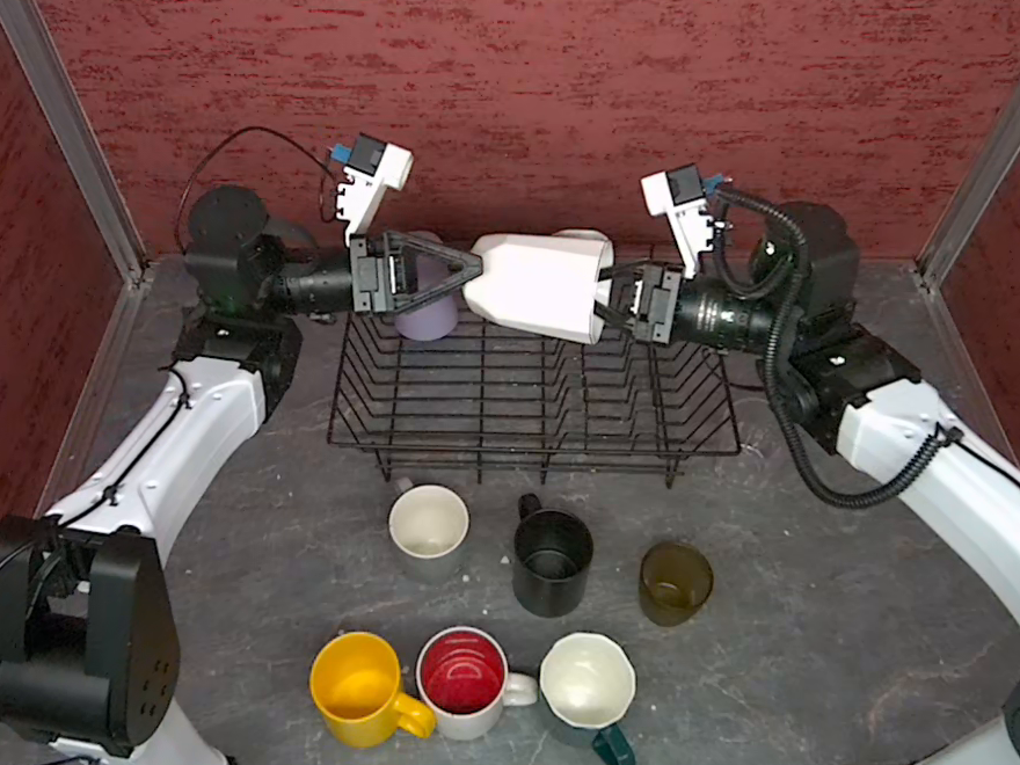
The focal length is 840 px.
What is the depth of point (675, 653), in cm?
88.1
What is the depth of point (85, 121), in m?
1.085
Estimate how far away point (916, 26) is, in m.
0.989
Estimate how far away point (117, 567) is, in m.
0.452
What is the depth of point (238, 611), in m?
0.903
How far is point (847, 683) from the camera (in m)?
0.865
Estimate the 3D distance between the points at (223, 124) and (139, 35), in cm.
14.0
